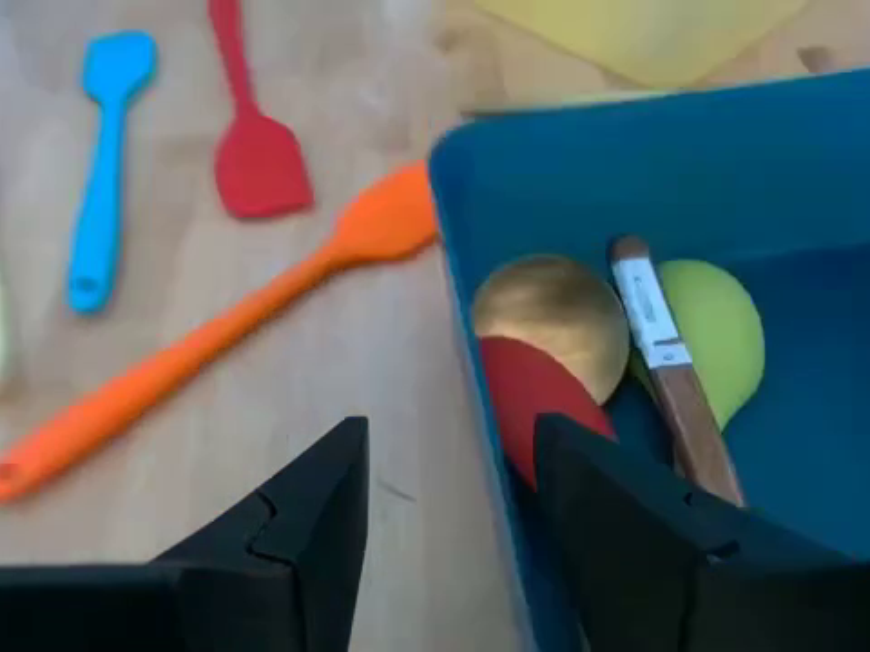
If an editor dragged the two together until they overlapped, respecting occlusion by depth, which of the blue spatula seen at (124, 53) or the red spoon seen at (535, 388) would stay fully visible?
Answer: The red spoon.
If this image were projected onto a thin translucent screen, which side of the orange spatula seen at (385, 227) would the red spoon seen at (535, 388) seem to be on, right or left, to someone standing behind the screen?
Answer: Left.
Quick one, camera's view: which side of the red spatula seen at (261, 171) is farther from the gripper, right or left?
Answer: Left.
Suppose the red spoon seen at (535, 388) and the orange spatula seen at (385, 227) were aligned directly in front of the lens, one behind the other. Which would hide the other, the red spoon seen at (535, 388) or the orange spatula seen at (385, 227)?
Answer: The red spoon.
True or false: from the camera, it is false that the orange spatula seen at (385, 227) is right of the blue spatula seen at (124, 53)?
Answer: False.
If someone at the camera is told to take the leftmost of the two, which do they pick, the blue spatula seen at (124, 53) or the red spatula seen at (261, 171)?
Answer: The blue spatula.
